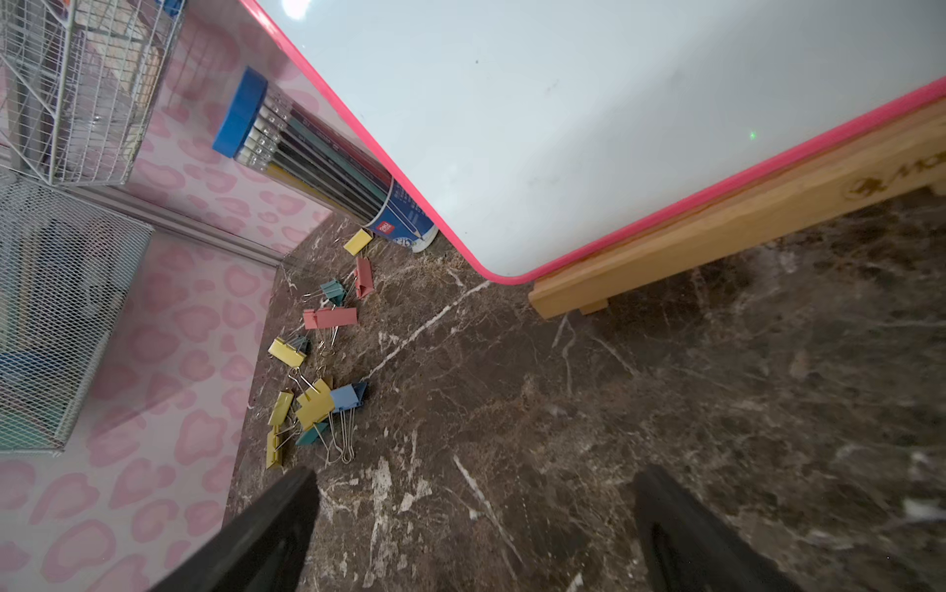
(1) What lateral and vertical jog brings the TCP onto the line toward the blue lid at [251, 91], in mm? Leave out the unit. Use signs: + is right and up.
Solution: [-164, +106]
(2) what's the in-plane offset to the wooden easel from the tool tip's line
(Unit: mm) Leave out the unit. Positive means right and up.
Solution: [+137, +72]
(3) Forward distance along the tool axis, fingertips to the blue lid at [251, 91], in mm? Leave out the unit.
Solution: 219
(4) how far till the fingertips are even with the wooden easel
(Unit: mm) Leave out the unit.
Solution: 61
